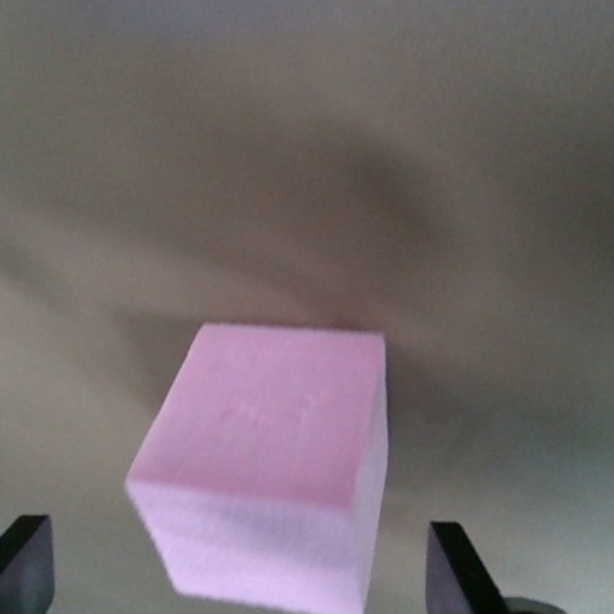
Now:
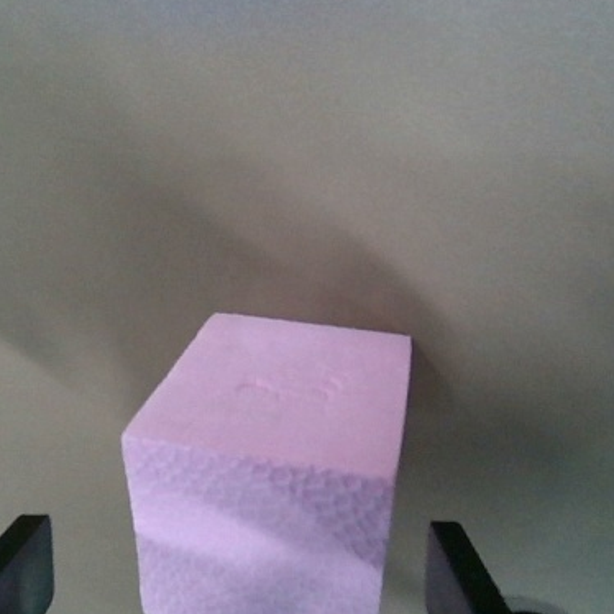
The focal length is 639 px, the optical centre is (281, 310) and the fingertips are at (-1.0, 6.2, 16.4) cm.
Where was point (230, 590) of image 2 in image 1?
[237, 573]
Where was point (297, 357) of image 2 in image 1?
[276, 372]
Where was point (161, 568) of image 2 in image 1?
[180, 559]
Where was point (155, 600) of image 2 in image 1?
[180, 579]
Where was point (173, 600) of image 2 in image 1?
[194, 578]
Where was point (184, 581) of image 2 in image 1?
[200, 567]
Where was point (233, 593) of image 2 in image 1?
[240, 575]
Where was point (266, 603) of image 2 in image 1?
[269, 582]
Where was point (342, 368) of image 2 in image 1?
[316, 382]
